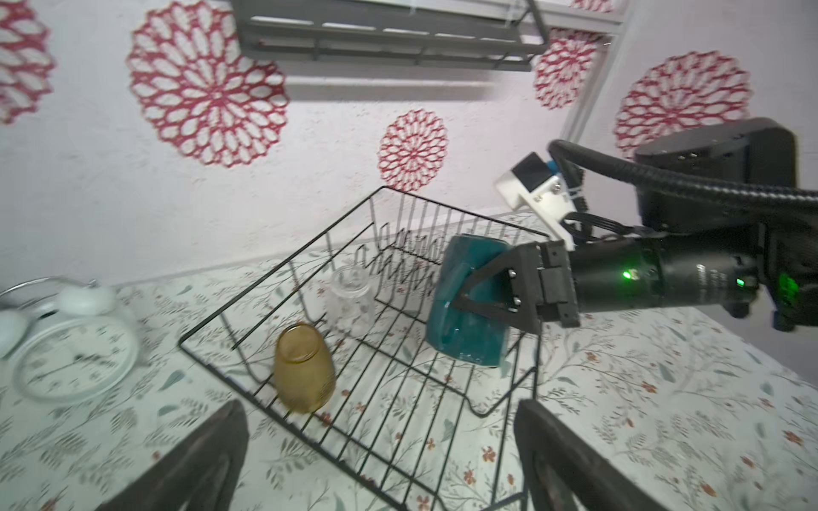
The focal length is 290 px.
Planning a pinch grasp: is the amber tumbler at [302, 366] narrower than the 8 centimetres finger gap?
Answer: Yep
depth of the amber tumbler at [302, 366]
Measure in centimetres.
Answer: About 29.2 centimetres
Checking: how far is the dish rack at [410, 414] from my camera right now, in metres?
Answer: About 0.356 metres
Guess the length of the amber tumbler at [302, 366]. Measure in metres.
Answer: About 0.100 metres
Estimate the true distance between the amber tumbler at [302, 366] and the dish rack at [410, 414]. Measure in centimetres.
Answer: About 15.3 centimetres
